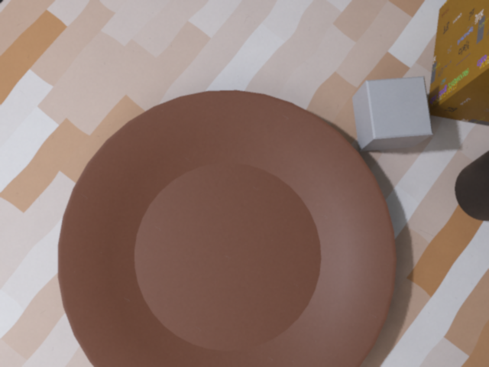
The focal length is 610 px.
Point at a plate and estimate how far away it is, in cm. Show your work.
Pixel: (226, 240)
Opposite edges: (60, 228), (393, 228)
Size in pixels = 393 − 60 = 333 px
Real size ≈ 24.4 cm
Distance = focal length × real size / size in pixels = 610 × 24.4 / 333 = 44.7 cm
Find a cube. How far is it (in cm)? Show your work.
Pixel: (392, 113)
Opposite edges: (354, 118), (429, 108)
Size in pixels = √((429 − 354)² + (118 − 108)²) = 76 px
Real size ≈ 5.8 cm
Distance = focal length × real size / size in pixels = 610 × 5.8 / 76 = 46.6 cm
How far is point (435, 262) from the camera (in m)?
0.481
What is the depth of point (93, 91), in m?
0.484
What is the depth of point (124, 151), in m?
0.459
